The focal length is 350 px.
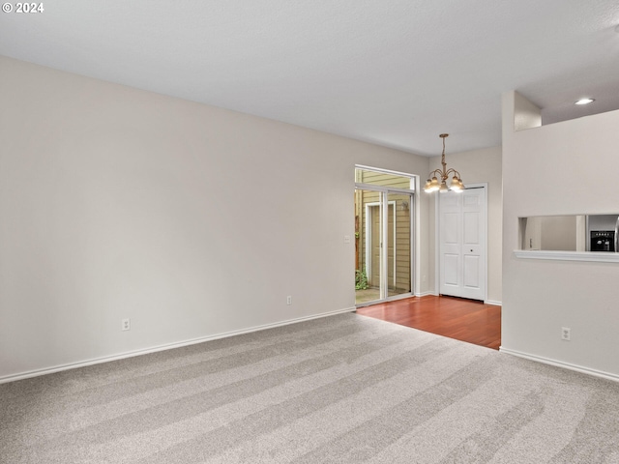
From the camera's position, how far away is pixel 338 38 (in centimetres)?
270

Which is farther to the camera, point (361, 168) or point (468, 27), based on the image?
point (361, 168)

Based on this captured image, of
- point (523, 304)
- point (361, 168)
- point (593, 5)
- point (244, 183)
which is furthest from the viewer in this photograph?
point (361, 168)

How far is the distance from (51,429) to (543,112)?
592 cm

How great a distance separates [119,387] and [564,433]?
330 centimetres

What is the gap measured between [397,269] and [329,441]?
15.9 feet

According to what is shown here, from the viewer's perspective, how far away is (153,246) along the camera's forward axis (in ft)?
12.3

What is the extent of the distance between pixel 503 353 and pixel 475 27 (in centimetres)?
313

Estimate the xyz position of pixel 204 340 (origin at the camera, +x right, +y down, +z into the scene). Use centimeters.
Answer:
(-124, 128, 411)

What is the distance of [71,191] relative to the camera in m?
3.29

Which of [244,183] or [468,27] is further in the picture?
[244,183]

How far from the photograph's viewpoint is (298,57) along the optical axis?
3.02m

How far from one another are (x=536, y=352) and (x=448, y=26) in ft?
10.3

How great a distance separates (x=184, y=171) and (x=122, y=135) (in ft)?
2.27

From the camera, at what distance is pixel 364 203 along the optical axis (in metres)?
6.44

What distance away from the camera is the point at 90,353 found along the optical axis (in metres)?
3.38

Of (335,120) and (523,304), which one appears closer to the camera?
(523,304)

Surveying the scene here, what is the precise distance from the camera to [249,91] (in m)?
3.76

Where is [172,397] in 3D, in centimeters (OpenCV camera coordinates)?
(-108, 130, 274)

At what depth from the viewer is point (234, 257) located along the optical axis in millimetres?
4344

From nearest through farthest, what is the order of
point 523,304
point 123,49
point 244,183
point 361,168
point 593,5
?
point 593,5 → point 123,49 → point 523,304 → point 244,183 → point 361,168

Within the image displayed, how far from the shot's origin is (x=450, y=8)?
2332mm

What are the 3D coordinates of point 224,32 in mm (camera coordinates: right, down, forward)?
(-639, -1508, 2635)
